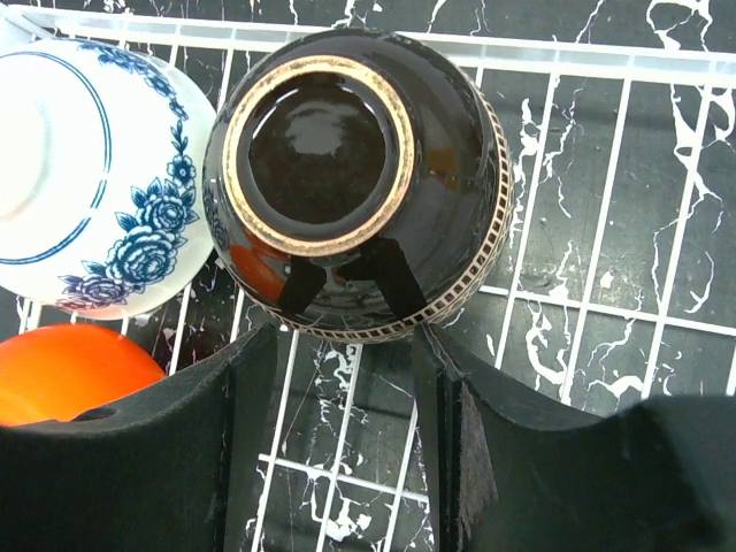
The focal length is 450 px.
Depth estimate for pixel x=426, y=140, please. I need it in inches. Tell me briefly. 4.5 inches or so.
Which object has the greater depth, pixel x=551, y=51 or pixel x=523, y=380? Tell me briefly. Pixel x=523, y=380.
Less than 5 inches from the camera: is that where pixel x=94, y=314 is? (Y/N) N
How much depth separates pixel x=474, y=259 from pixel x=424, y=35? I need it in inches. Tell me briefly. 1.6 inches, approximately.
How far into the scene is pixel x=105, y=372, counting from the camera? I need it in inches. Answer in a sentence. Its depth is about 6.8 inches.
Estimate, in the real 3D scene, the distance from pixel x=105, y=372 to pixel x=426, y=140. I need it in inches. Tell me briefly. About 5.8 inches.
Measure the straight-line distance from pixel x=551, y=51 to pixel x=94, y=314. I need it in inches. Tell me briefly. 8.0 inches
